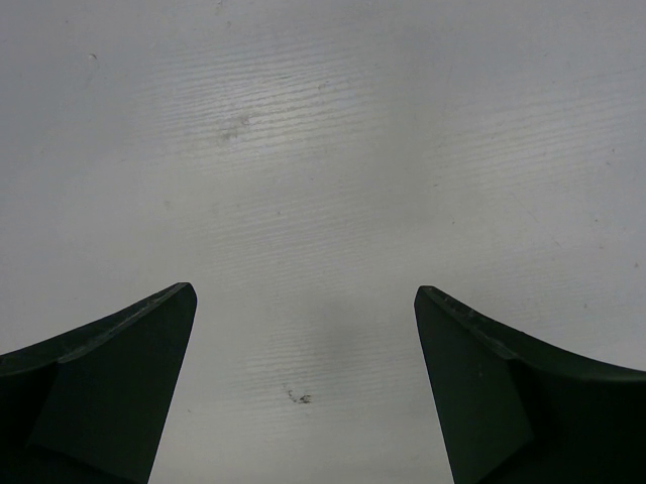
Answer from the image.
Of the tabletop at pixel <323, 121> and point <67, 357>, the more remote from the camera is the tabletop at pixel <323, 121>.
